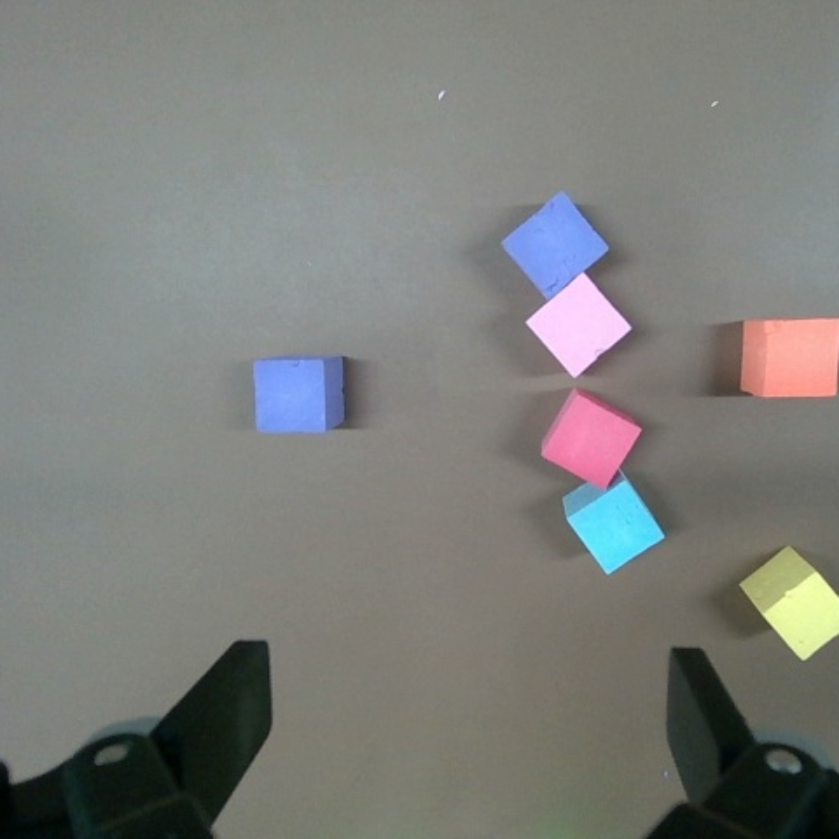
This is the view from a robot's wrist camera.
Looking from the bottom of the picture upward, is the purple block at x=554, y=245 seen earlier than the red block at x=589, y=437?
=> no
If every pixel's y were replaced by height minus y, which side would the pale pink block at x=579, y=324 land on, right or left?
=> right
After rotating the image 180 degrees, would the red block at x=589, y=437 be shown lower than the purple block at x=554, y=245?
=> no
